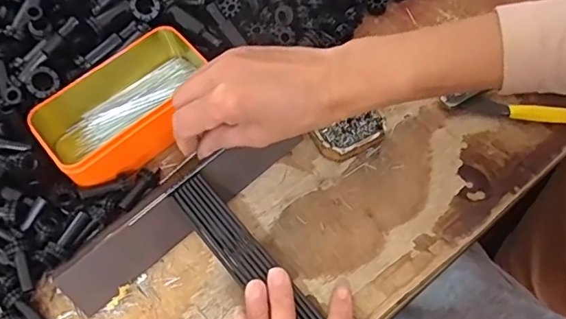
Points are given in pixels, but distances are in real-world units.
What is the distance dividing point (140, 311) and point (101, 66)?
0.209 meters

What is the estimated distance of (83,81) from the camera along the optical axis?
441 millimetres

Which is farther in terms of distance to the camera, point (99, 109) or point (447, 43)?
point (99, 109)

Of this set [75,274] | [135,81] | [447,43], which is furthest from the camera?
[135,81]

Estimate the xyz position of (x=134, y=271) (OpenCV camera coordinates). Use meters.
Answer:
(-0.114, 0.086, 0.383)

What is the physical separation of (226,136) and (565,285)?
599 millimetres

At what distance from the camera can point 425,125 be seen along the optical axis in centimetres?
42.5

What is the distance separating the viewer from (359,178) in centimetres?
41.0

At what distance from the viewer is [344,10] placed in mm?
467

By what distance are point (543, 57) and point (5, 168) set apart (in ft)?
1.288

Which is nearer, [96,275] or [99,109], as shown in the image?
[96,275]

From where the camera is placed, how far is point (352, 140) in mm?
409

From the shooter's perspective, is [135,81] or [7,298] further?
[135,81]

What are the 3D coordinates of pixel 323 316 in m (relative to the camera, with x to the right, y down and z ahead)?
(0.030, 0.116, 0.357)

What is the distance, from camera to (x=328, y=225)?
393 millimetres

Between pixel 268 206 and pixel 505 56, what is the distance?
20.8 centimetres

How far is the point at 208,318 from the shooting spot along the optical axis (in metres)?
0.366

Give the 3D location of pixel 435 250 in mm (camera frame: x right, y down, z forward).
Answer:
(119, 70, 373)

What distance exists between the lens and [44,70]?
0.410 metres

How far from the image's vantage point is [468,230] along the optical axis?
37.7cm

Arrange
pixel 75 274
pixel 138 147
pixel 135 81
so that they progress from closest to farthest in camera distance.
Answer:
pixel 75 274, pixel 138 147, pixel 135 81

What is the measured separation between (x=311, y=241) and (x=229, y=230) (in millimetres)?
65

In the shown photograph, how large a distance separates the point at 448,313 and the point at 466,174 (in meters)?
0.124
